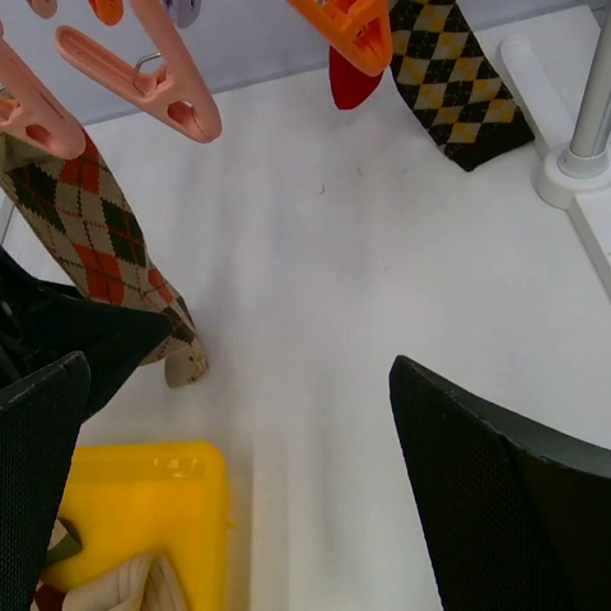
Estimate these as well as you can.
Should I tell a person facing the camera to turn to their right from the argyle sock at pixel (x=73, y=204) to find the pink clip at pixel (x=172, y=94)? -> no
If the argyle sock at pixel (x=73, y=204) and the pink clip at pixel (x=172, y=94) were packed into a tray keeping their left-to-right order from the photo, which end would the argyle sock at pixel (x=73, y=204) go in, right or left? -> left
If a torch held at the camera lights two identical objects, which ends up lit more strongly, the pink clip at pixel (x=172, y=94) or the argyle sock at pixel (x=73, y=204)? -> the pink clip
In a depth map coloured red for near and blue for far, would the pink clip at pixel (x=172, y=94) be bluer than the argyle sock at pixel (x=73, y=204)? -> no
